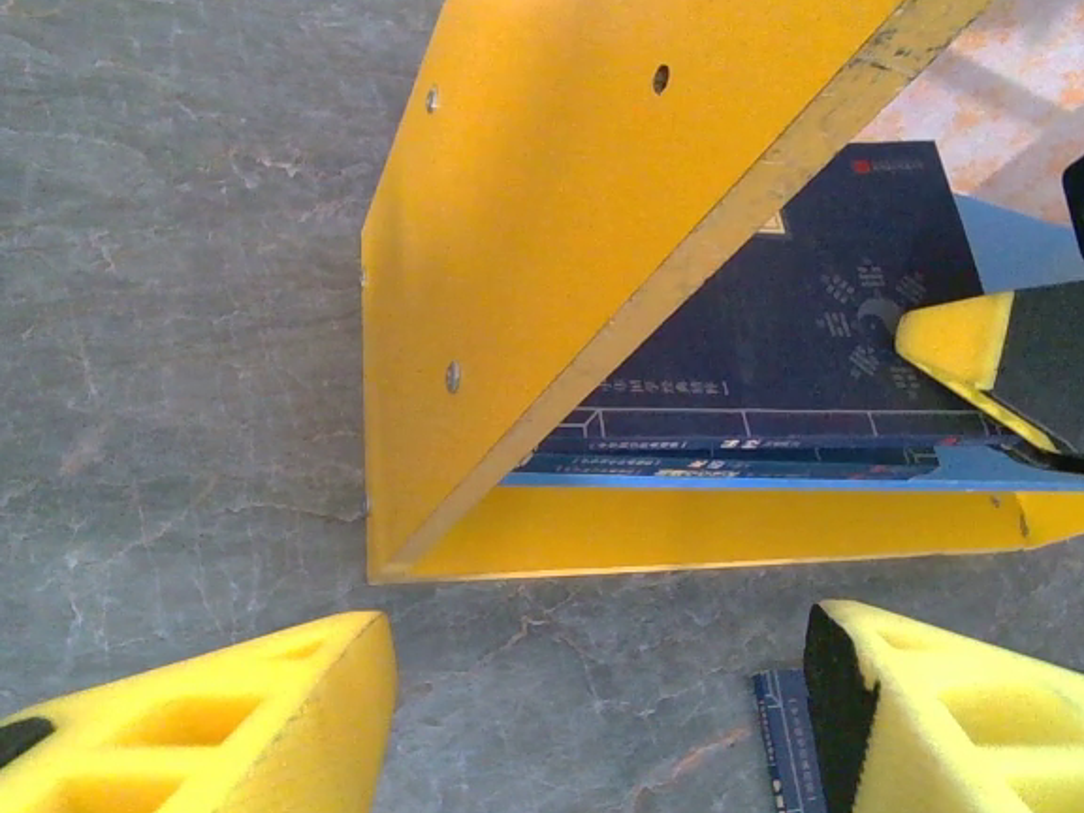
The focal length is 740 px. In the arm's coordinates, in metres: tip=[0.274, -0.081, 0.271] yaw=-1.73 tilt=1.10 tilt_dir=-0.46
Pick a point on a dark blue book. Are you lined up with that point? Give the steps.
Dark blue book: at (776, 358)
Going straight down, the gripper lands at: (279, 776)
Gap right in the picture ≈ 0.109 m
Gap up in the picture ≈ 0.119 m
Picture right, in the arm's axes = (cos(yaw), sin(yaw)) = (cos(-1.73), sin(-1.73)) = (-0.159, -0.987)
Picture up, in the arm's axes = (-sin(yaw), cos(yaw)) = (0.987, -0.159)
Move = gap right × picture right + gap up × picture up = 0.109 × (-0.159, -0.987) + 0.119 × (0.987, -0.159) = (0.100, -0.127) m
New position = tip + move = (0.274, -0.081) + (0.100, -0.127) = (0.374, -0.208) m
Length of the move = √(0.100² + (-0.127)²) = 0.162 m
Lined up (within 0.02 m)? 0.162 ≥ 0.02, so no
